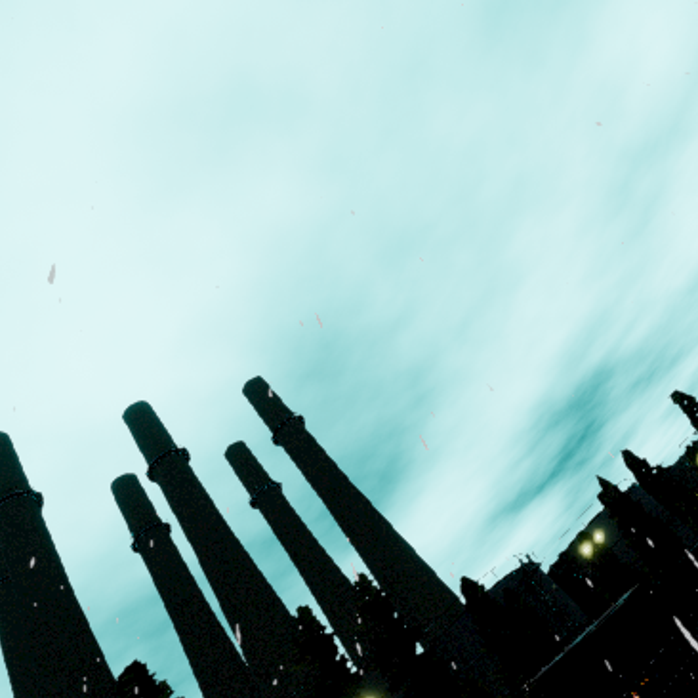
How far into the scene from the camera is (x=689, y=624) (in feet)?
118

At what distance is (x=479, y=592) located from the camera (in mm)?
48620

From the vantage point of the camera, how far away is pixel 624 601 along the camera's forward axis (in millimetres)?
33789

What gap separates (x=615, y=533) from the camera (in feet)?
216
